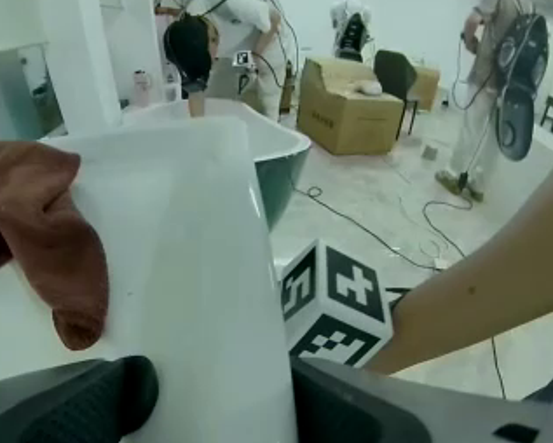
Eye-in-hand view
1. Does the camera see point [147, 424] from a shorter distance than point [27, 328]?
yes
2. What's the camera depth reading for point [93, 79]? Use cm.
Its depth is about 83.6 cm.
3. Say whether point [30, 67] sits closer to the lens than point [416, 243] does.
yes
